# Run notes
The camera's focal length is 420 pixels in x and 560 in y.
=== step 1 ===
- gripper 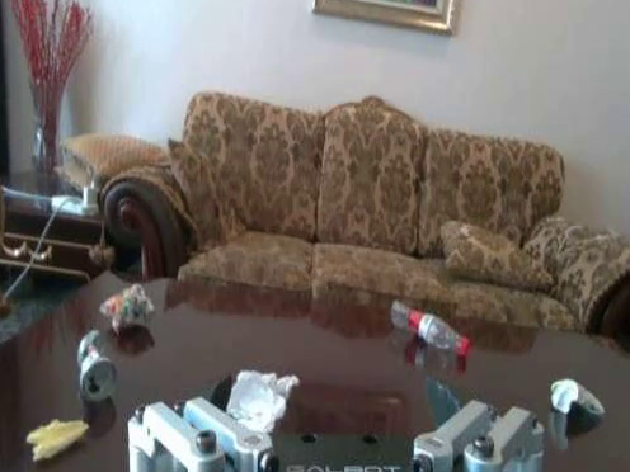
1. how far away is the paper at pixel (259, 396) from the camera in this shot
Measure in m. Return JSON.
{"result_m": 0.68}
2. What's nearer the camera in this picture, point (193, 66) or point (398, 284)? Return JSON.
{"result": "point (398, 284)"}
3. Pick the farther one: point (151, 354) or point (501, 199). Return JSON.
{"result": "point (501, 199)"}
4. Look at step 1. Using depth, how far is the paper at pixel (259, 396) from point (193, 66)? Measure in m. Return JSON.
{"result_m": 2.05}
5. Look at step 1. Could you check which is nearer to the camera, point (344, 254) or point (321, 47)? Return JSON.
{"result": "point (344, 254)"}
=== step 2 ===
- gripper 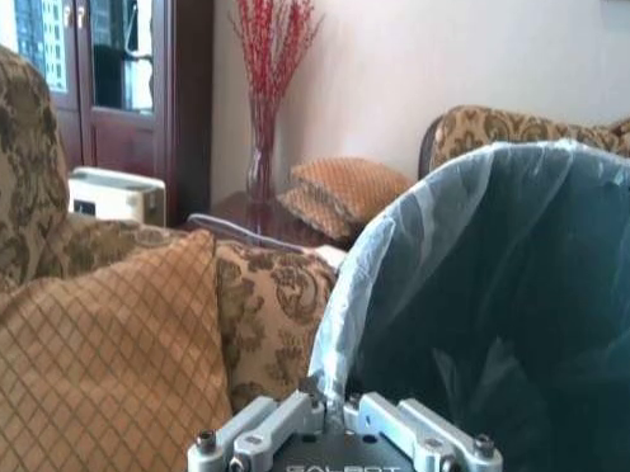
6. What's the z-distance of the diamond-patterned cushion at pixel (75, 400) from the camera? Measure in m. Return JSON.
{"result_m": 0.59}
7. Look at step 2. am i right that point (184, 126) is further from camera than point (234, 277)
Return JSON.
{"result": true}
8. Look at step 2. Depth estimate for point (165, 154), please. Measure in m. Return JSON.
{"result_m": 1.85}
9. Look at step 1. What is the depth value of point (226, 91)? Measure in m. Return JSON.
{"result_m": 2.42}
